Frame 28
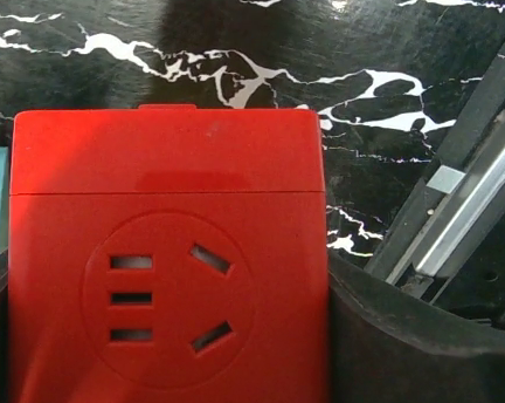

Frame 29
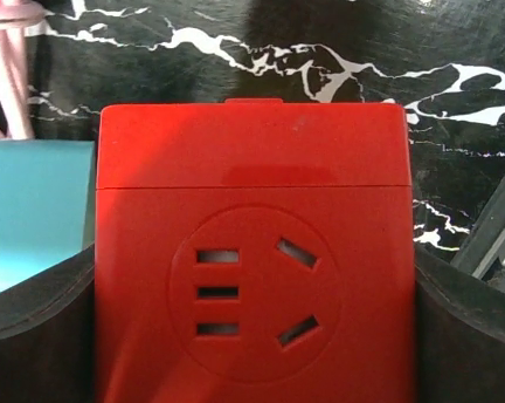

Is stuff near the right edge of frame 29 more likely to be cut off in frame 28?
no
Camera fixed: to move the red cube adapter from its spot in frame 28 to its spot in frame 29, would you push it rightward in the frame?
yes
